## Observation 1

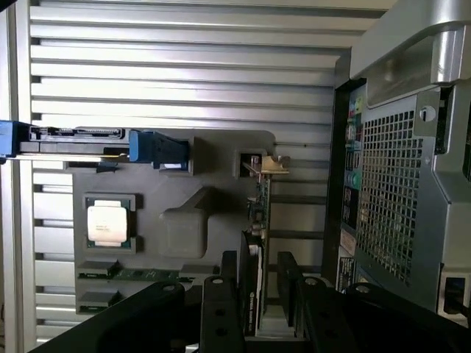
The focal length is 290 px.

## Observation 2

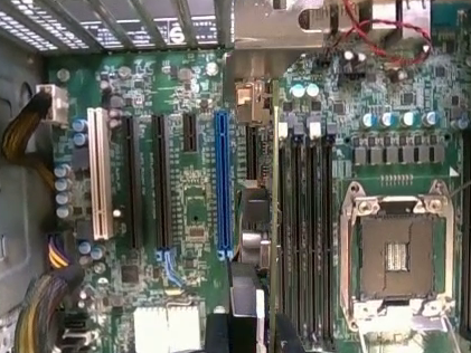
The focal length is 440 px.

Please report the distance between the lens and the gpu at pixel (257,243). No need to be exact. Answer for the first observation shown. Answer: 24 cm
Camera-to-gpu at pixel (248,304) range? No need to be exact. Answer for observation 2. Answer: 14 cm
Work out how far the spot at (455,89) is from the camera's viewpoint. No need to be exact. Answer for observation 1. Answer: 16 cm
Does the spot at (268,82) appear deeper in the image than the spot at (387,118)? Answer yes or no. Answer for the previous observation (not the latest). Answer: yes
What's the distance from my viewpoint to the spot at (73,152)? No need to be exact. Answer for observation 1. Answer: 16 cm
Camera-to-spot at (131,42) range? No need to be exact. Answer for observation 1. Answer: 31 cm
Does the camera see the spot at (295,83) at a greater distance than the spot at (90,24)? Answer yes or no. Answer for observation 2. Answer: yes
